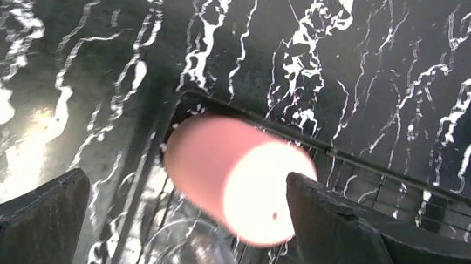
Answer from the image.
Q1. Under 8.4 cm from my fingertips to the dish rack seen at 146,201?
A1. No

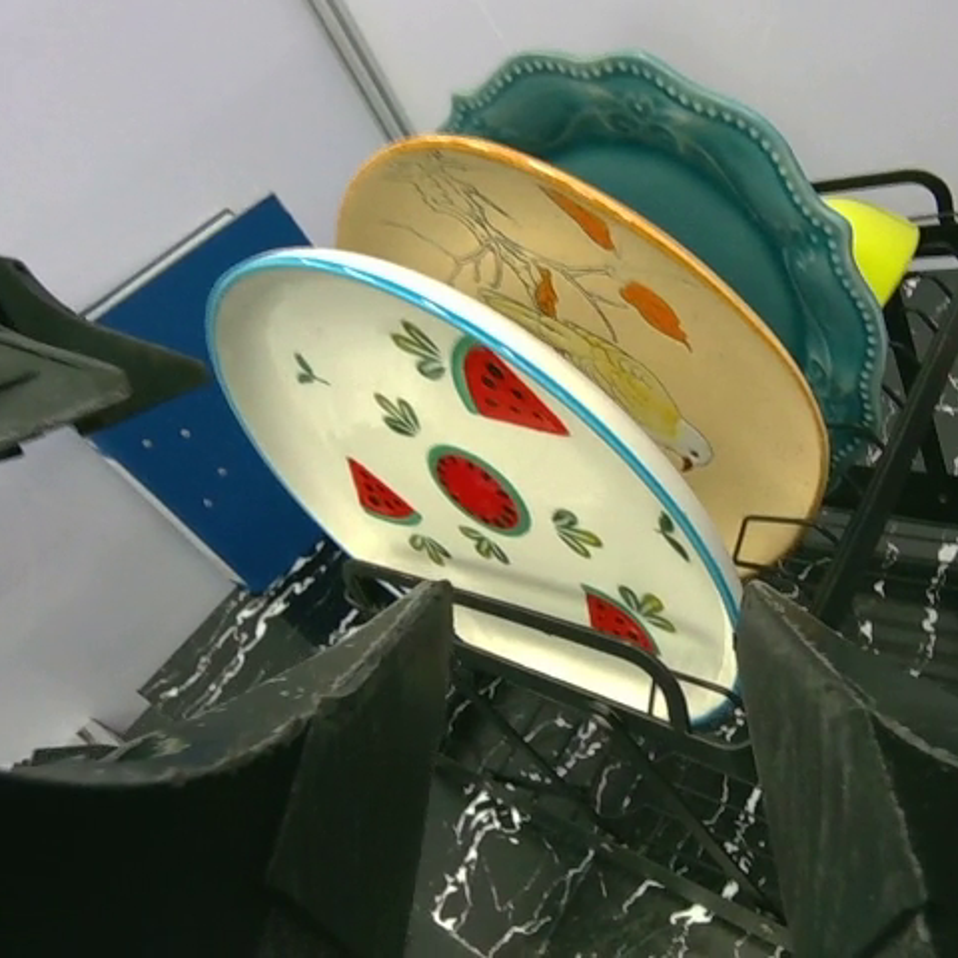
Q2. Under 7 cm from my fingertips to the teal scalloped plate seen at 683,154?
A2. No

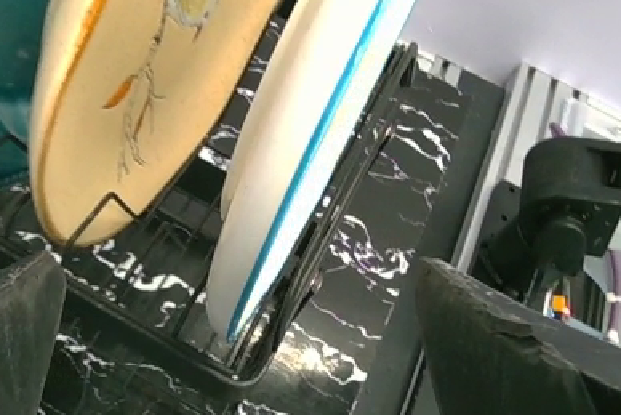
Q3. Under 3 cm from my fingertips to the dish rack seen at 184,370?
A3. No

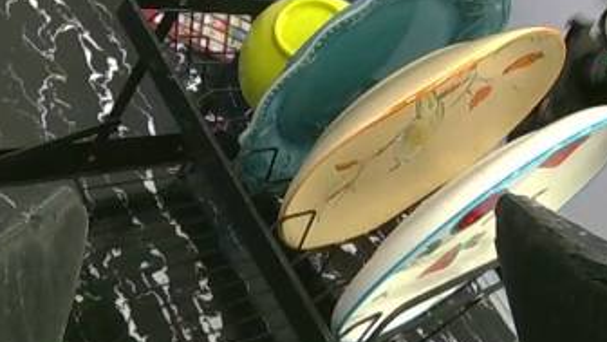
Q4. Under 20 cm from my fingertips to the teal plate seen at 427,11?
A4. No

